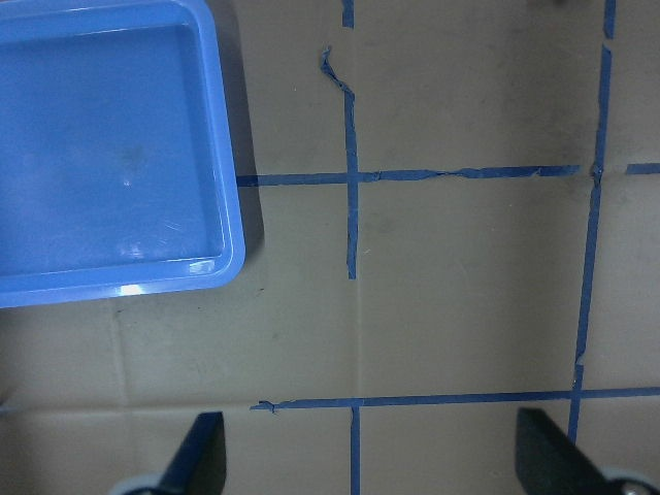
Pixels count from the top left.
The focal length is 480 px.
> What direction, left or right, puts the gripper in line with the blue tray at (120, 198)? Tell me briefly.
I'd say left.
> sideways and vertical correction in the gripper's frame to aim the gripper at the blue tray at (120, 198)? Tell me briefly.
Go 21.9 cm left and 7.7 cm up.
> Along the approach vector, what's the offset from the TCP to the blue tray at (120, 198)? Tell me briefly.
31.2 cm in the pointing direction.
